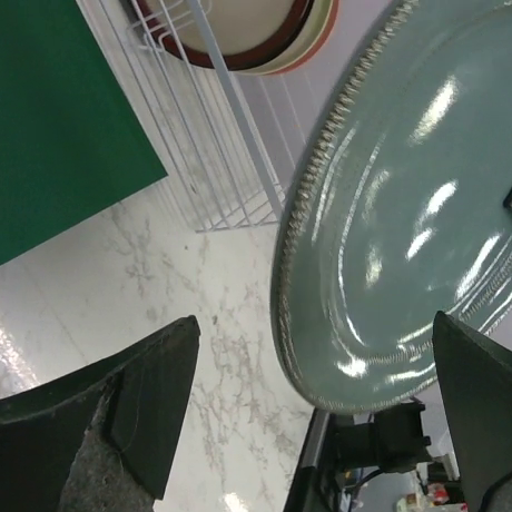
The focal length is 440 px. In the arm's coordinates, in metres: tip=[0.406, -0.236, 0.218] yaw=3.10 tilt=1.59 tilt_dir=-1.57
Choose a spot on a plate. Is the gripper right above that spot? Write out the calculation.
Plate: at (465, 97)
Going straight down, the gripper lands at: (309, 324)
Gap right in the image ≈ -0.012 m, ignoring height (the point only appears right of the landing spot because of the viewpoint)
Gap up in the image ≈ 0.078 m
Image right, in the arm's axes = (cos(yaw), sin(yaw)) = (cos(3.10), sin(3.10)) = (-0.999, 0.042)
Image up, in the arm's axes = (-sin(yaw), cos(yaw)) = (-0.042, -0.999)
Move = gap right × image right + gap up × image up = -0.012 × (-0.999, 0.042) + 0.078 × (-0.042, -0.999) = (0.009, -0.078) m
Goal = tip + move = (0.406, -0.236) + (0.009, -0.078) = (0.415, -0.314) m
Length of the move = √(0.009² + (-0.078)²) = 0.079 m
Lined up (within 0.02 m)? 0.079 ≥ 0.02, so no
